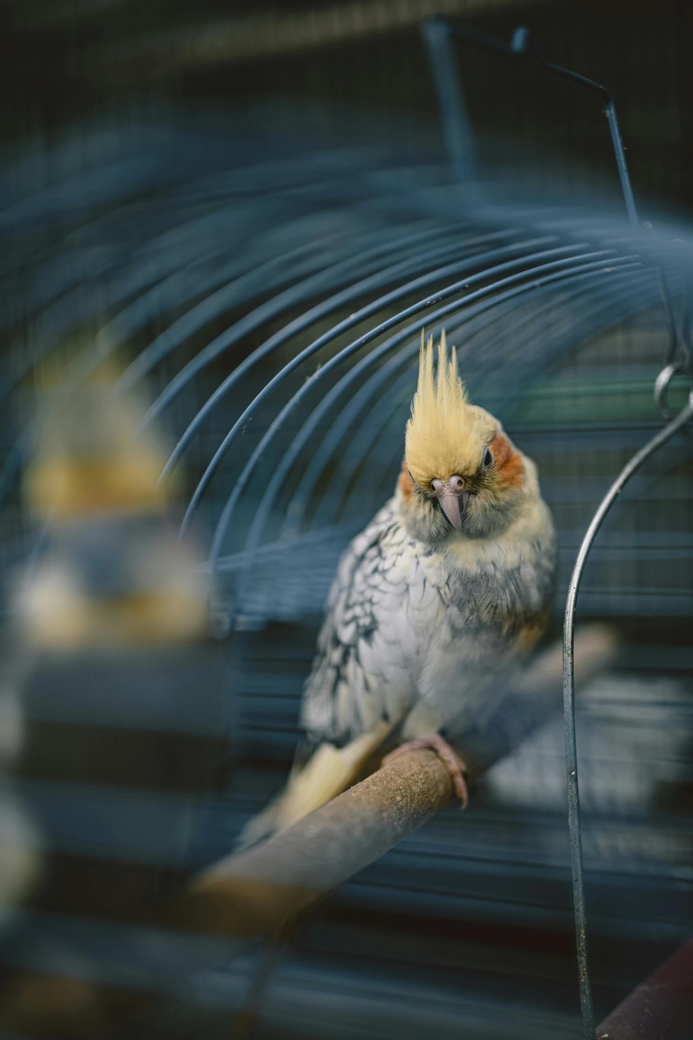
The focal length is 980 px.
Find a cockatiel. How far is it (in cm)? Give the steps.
Location: (429, 599)
Opposite edges: (250, 840), (495, 420)
Span in the image = √((495 - 250)² + (840 - 420)²) = 486 px
Physical span ≈ 14.0 cm
Depth = focal length · physical span / span in the image = 980 · 14.0 / 486 = 28.2 cm
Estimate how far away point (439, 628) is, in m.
0.275
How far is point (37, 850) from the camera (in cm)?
20.6
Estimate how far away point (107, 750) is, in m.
0.204
